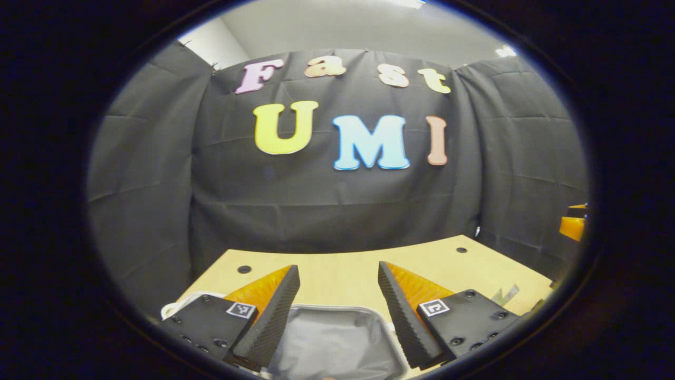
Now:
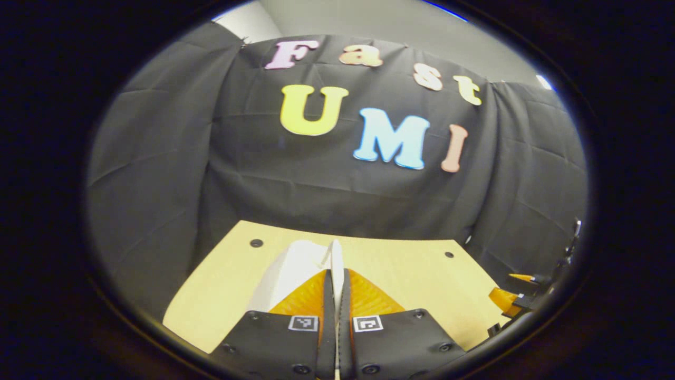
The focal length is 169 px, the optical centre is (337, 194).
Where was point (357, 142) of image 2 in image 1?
[336, 153]
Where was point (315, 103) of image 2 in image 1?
[287, 120]
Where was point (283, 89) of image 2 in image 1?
[255, 111]
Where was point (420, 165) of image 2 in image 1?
[405, 164]
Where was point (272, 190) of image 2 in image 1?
[259, 215]
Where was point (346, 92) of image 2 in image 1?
[315, 104]
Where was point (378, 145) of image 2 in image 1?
[358, 152]
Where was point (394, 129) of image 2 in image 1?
[371, 132]
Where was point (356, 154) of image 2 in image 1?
[337, 165]
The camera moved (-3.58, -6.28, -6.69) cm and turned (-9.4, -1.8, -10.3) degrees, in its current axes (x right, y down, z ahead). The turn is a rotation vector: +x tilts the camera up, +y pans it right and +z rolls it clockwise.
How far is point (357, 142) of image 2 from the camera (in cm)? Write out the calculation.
Same point in image 1: (336, 153)
Lens distortion: too large to triangulate
Depth ≈ 91.2 cm
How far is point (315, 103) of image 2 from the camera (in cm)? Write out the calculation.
Same point in image 1: (287, 120)
Lens distortion: too large to triangulate
Depth ≈ 83.6 cm
